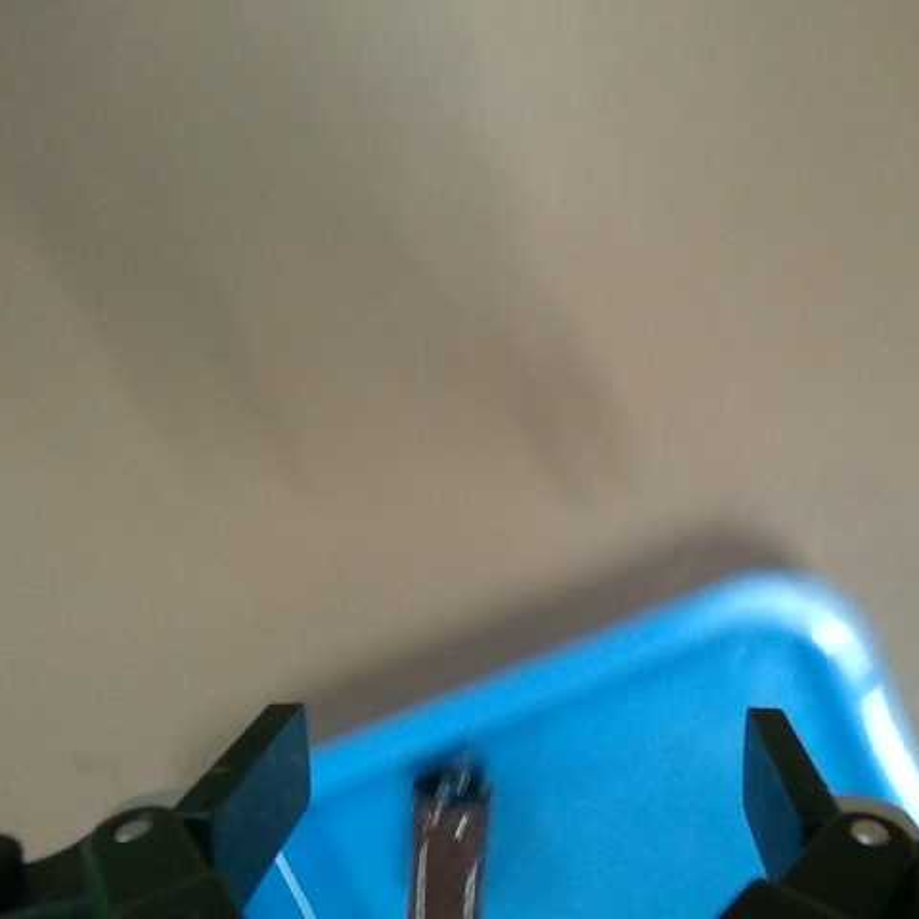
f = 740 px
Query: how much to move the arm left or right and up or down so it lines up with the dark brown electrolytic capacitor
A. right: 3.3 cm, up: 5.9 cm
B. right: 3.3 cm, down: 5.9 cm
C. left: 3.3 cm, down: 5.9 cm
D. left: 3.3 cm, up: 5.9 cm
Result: C
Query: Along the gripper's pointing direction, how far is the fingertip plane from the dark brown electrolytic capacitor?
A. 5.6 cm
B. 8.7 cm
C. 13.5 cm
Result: B
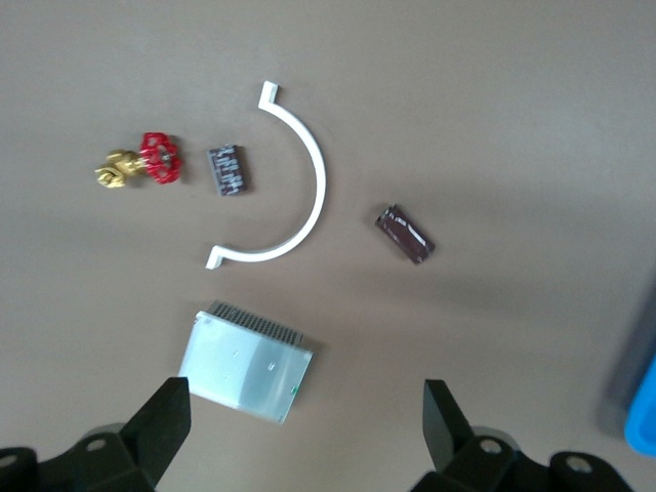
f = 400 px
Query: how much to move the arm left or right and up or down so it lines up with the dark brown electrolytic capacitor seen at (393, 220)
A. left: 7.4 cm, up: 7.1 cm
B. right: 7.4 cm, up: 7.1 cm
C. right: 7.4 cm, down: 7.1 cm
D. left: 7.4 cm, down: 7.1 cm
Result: B
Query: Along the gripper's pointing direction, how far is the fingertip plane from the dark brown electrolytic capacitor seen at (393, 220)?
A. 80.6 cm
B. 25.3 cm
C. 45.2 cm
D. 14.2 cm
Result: B
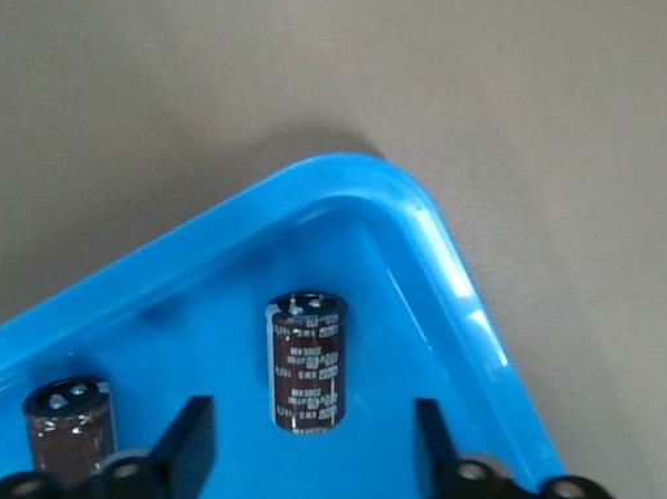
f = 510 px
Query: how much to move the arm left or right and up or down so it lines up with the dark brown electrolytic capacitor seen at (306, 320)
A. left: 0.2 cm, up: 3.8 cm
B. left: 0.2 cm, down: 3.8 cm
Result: A
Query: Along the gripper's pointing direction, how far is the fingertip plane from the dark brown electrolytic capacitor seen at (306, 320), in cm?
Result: 0.5 cm.
